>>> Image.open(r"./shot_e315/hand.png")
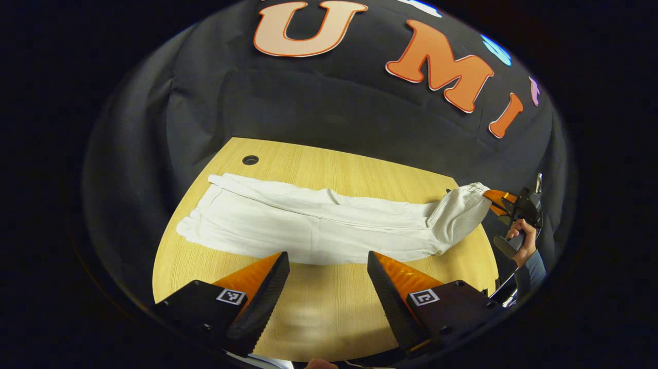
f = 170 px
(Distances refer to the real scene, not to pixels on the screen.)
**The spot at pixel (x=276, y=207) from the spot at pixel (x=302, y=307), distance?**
11 inches or so.

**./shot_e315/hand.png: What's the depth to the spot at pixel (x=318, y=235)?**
About 14 inches from the camera.

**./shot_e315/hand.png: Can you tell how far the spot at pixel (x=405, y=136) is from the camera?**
It's roughly 21 inches from the lens.

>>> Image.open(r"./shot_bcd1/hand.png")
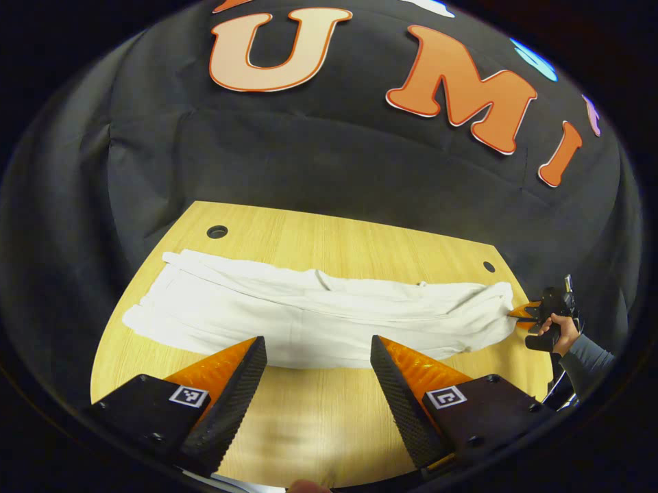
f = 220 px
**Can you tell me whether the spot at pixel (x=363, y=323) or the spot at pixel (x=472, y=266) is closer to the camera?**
That would be the spot at pixel (x=363, y=323).

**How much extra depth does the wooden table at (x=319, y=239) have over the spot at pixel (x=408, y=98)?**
The wooden table at (x=319, y=239) is 9 inches farther back.

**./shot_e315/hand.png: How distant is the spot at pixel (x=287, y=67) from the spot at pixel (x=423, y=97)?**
Approximately 17 inches.

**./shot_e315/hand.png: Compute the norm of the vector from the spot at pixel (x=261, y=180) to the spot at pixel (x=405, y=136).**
Close to 21 inches.

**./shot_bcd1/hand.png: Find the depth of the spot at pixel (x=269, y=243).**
20 inches, roughly.

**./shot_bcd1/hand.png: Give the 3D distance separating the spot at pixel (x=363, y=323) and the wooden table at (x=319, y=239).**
Somewhere around 11 inches.

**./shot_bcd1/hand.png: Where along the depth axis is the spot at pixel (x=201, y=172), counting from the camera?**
Its depth is about 20 inches.

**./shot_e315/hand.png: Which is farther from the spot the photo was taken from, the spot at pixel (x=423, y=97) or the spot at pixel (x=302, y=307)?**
Probably the spot at pixel (x=423, y=97).

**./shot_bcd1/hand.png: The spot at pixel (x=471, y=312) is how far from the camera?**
About 16 inches from the camera.

